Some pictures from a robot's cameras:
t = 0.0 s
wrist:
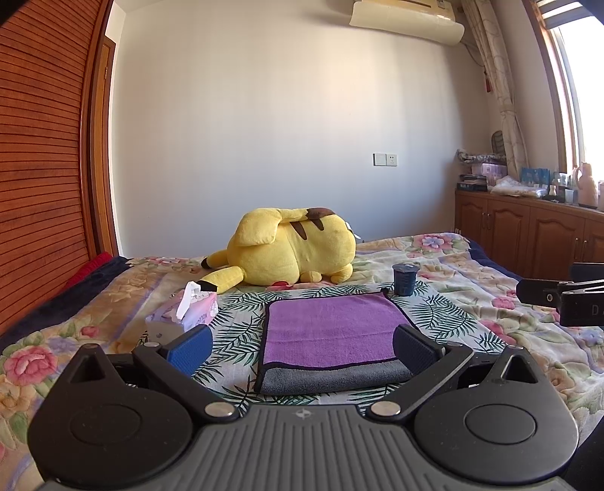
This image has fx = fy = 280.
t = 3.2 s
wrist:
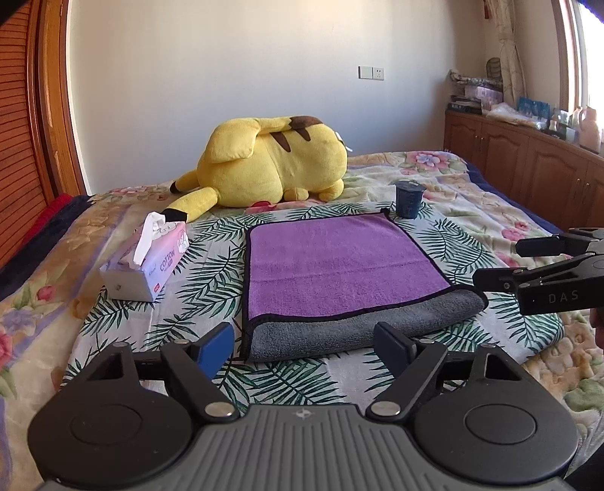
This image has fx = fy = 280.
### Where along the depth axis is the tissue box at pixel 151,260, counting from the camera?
348 millimeters.

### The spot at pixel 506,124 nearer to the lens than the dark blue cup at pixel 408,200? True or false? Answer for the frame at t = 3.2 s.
False.

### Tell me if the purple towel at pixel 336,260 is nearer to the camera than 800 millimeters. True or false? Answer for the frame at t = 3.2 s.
True.

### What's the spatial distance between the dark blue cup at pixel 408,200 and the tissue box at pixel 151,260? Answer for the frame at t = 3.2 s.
482 millimeters.

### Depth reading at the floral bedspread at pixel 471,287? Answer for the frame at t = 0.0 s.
723 millimeters.

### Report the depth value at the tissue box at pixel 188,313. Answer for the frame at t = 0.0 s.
475 millimeters.

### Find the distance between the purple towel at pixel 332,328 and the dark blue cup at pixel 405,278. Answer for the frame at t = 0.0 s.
242 millimeters.

